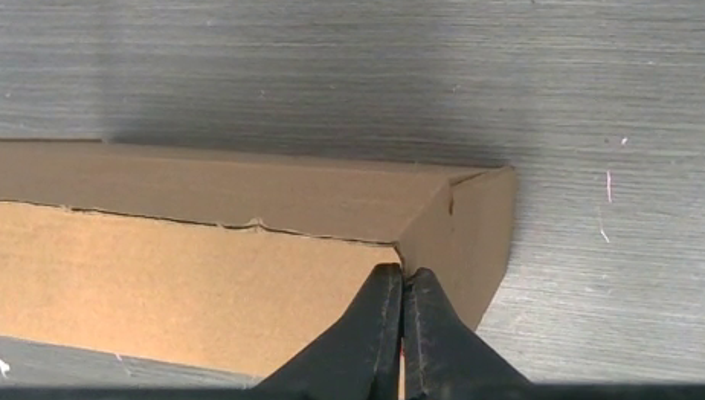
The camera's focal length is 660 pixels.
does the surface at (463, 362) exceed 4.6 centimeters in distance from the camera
yep
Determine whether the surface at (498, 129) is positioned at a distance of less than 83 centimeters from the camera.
yep
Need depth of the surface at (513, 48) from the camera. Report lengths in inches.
Its depth is about 13.7 inches.
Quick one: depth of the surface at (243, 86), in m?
It's roughly 0.403 meters from the lens.
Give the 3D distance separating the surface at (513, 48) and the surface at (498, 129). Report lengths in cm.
Roughly 4.4 centimeters in a straight line.
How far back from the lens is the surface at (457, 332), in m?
0.101 meters, roughly.
